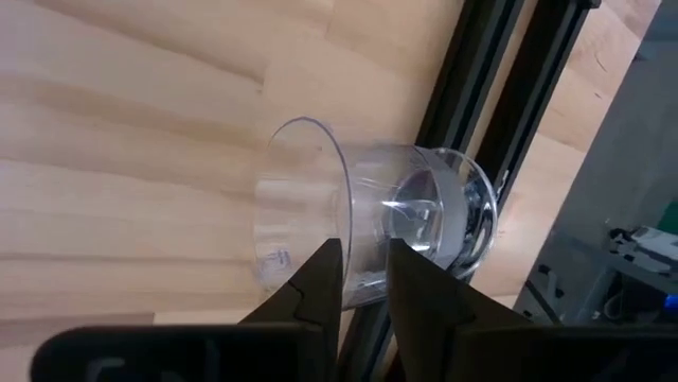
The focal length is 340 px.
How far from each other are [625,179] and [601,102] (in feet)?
7.743

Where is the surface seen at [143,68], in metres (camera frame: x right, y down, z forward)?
(-0.071, -0.045, 0.125)

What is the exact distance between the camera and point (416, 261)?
87 millimetres

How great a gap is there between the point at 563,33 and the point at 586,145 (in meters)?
0.119

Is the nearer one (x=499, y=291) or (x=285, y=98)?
(x=285, y=98)

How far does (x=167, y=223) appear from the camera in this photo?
14.7 cm

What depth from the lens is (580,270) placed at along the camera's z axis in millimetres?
2074

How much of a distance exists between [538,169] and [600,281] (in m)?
2.447

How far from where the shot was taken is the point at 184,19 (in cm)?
12.6

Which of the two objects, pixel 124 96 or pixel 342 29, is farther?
pixel 342 29

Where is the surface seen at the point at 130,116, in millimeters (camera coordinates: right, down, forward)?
(-77, -29, 128)

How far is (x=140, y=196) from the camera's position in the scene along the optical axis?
138 millimetres

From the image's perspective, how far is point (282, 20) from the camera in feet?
0.464

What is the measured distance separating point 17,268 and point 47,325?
28mm

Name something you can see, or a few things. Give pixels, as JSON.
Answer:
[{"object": "small clear plastic cup", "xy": [371, 228]}]

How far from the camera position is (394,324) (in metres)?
0.096

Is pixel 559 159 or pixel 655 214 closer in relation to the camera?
pixel 559 159

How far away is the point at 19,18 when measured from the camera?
0.106 metres
